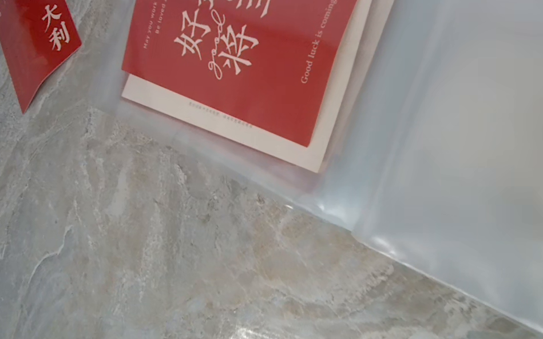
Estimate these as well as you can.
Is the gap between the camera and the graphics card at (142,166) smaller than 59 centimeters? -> There isn't a graphics card in this view.
